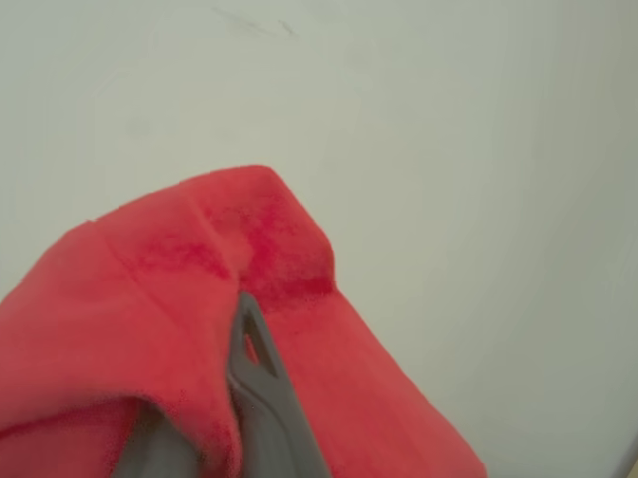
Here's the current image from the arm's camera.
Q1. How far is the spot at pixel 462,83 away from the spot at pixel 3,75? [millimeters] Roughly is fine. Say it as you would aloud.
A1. four hundred eight millimetres

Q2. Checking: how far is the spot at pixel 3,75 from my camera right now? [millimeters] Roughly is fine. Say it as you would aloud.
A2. three hundred forty-five millimetres

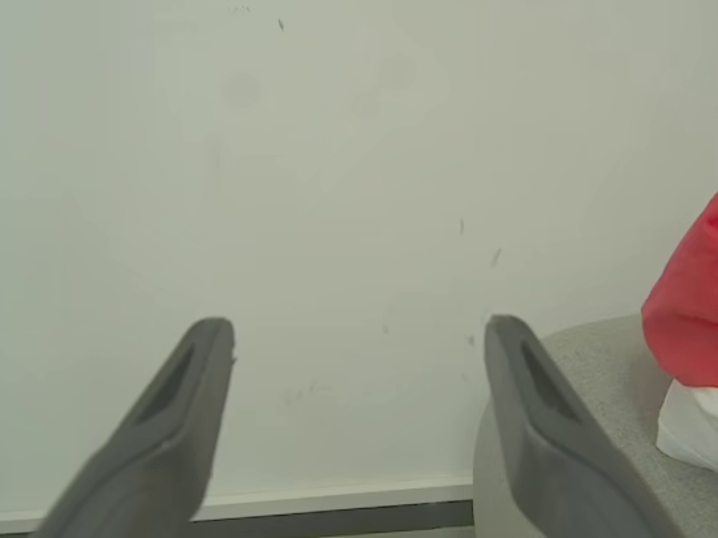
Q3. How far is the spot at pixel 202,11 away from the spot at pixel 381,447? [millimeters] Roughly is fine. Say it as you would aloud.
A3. four hundred seventy-nine millimetres

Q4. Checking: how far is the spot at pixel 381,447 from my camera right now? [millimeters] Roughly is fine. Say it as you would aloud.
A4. seven hundred fifteen millimetres

